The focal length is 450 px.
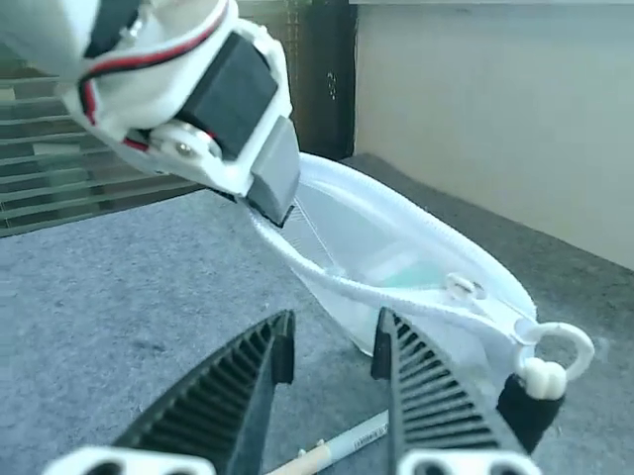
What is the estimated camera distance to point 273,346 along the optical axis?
11.6 centimetres

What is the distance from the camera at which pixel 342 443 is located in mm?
264

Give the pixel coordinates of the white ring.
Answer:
[564,346]

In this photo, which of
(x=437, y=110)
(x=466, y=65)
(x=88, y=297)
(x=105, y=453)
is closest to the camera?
(x=105, y=453)

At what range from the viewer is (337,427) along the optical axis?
287mm

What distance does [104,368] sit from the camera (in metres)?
0.34

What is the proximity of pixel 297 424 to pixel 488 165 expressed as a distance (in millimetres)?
408

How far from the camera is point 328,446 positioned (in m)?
0.26

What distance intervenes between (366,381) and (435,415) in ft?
0.80

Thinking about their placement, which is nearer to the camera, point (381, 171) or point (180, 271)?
point (180, 271)

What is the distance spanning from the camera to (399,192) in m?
0.63

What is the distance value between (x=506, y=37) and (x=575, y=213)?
0.21 metres

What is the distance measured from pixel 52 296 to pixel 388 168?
1.598ft

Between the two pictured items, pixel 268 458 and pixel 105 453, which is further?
pixel 268 458

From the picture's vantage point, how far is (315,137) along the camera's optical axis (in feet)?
2.57

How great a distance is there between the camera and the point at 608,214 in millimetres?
452

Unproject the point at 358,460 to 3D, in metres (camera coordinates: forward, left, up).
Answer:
(0.267, -0.017, -0.132)

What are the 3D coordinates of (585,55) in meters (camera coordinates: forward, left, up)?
(0.435, -0.250, 0.178)
